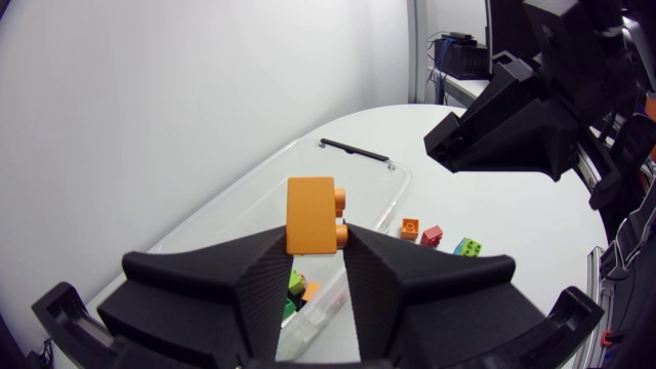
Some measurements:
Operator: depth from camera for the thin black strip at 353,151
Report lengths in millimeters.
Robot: around 305 mm
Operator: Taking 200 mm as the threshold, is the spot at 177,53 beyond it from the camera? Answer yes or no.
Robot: yes
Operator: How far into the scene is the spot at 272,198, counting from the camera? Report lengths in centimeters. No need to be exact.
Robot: around 34 cm
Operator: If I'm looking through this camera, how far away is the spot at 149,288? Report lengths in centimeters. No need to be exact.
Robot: around 4 cm
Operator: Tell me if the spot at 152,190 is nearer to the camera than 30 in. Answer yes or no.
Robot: yes
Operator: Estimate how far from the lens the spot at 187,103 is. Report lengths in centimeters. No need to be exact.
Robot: around 43 cm
